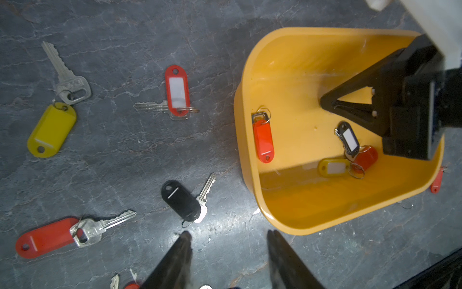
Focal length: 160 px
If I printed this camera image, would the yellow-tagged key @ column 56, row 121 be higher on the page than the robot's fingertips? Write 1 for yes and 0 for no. 1.
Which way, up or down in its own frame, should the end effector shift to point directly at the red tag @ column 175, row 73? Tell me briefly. You'd move up.
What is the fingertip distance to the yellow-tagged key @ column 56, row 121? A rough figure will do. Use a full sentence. Measured at the fingertips, my distance to the yellow-tagged key @ column 56, row 121 is 174 mm.
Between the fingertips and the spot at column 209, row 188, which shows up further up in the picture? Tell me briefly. The spot at column 209, row 188 is further up in the picture.
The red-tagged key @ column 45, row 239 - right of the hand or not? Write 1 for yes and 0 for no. 0
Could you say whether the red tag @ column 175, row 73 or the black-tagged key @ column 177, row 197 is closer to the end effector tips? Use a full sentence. Between the red tag @ column 175, row 73 and the black-tagged key @ column 177, row 197, my fingertips are closest to the black-tagged key.
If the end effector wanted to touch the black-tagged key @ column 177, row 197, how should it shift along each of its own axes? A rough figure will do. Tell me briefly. Shift 55 mm left, 34 mm down and 67 mm forward.
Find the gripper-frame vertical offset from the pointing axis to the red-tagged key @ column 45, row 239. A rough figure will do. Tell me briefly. It's 45 mm down in the gripper's frame.
